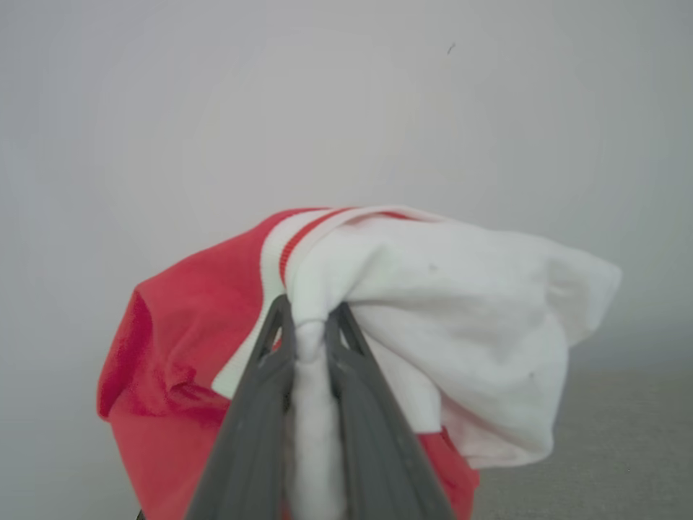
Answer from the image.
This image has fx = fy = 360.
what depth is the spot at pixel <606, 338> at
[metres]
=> Approximately 0.510 metres.
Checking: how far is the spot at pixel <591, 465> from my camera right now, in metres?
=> Approximately 0.368 metres.
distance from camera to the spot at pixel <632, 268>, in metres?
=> Approximately 0.454 metres.
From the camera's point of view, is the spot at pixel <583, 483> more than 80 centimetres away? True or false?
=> False.
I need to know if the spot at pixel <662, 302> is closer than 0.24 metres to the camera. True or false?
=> False.
